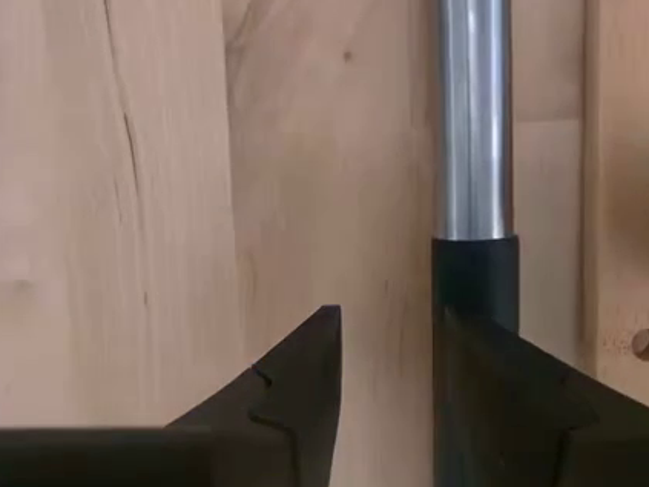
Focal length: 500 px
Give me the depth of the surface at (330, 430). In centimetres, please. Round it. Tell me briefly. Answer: About 9 cm.
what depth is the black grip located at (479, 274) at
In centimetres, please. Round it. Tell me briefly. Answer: Roughly 11 cm.
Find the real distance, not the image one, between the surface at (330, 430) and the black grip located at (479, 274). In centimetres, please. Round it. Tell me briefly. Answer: Around 4 cm, point to point.
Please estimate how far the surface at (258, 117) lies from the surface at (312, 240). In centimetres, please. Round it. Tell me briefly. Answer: My estimate is 3 cm.
